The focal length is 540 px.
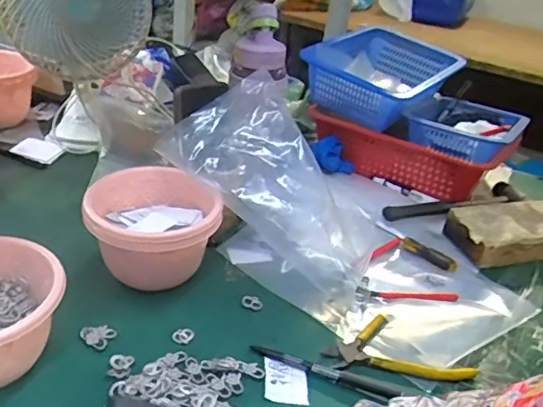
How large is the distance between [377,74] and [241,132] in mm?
516

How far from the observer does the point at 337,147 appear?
2.957ft

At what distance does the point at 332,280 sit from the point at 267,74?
0.279 metres

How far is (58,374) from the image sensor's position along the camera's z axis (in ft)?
1.623

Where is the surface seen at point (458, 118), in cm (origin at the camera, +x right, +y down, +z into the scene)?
(31.9, -14.4, 94.8)

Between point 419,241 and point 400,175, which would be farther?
point 400,175

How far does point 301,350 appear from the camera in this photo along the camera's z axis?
0.563 metres

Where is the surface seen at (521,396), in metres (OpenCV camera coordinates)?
(0.151, 0.117, 0.338)

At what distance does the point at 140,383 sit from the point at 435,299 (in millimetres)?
362

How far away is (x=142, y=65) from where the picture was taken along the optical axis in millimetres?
962

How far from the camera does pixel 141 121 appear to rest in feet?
2.837

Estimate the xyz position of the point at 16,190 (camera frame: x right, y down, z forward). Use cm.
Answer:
(-36.0, -1.9, 75.2)

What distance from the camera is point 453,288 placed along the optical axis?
0.692m

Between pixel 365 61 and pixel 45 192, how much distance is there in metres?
0.636

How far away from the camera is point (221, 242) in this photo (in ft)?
2.313

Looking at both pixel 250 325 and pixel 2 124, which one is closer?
pixel 250 325

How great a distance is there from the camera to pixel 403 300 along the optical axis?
0.649 meters

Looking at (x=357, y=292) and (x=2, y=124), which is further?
(x=2, y=124)

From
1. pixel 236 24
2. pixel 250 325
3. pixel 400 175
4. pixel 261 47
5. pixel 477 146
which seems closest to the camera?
pixel 250 325

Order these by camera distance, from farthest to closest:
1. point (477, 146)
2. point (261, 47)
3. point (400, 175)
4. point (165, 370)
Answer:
point (400, 175) > point (477, 146) > point (261, 47) > point (165, 370)

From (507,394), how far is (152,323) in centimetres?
35.2

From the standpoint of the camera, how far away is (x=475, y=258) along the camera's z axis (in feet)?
2.450

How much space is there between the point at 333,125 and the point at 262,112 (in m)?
0.258
